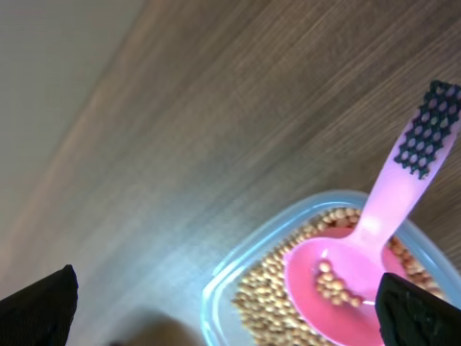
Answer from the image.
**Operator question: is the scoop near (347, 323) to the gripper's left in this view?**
no

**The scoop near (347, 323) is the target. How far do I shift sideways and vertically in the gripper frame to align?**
It's 81 millimetres right and 108 millimetres down.

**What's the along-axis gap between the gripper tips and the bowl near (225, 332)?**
90 millimetres more.

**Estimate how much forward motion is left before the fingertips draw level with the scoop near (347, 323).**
The scoop near (347, 323): 77 millimetres.

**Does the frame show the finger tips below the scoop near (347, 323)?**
No.

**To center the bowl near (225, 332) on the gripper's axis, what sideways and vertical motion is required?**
It's 2 millimetres left and 134 millimetres down.

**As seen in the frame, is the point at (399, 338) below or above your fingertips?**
In the frame, the point at (399, 338) is below the fingertips.

